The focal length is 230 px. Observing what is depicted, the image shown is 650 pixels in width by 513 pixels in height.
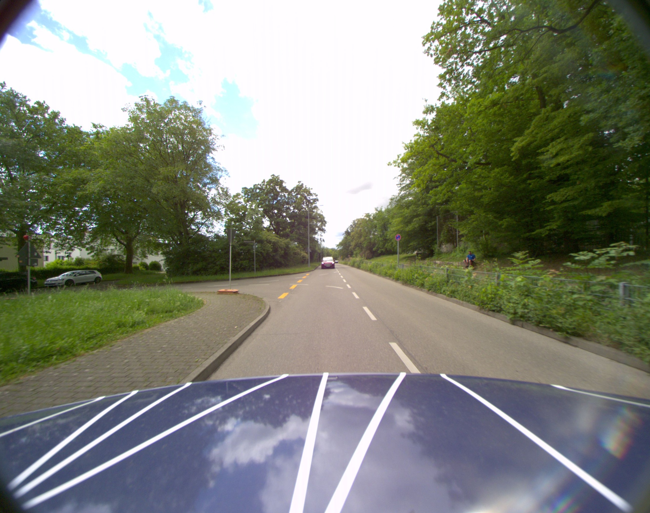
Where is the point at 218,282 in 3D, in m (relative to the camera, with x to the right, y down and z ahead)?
(-8.88, 1.95, 18.87)

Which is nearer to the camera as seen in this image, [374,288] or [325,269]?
[374,288]

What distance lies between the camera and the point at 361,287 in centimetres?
1231

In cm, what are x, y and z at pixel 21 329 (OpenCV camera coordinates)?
(-517, 120, 387)

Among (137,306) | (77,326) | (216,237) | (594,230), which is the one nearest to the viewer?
(77,326)

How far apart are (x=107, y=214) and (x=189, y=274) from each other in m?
9.41

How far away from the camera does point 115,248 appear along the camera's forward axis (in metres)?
44.7

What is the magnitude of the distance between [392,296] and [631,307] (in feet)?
20.5

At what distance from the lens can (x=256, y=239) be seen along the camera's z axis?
76.1 ft

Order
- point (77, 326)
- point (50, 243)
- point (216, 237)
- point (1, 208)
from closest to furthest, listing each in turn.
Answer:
1. point (77, 326)
2. point (1, 208)
3. point (216, 237)
4. point (50, 243)

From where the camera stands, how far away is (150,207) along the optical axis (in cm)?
2134

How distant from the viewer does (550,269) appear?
11935 millimetres

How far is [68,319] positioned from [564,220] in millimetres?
18720

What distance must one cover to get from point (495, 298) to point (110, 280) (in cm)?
3775

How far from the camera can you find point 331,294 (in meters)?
10.4

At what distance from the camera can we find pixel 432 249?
2672cm

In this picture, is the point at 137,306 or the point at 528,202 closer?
the point at 137,306

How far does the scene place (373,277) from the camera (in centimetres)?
1721

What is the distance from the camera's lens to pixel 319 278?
18.0m

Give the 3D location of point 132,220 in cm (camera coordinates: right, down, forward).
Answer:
(-1783, -359, 2101)

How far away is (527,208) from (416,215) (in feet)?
50.6

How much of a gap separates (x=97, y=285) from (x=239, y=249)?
48.6 feet

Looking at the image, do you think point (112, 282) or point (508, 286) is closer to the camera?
point (508, 286)
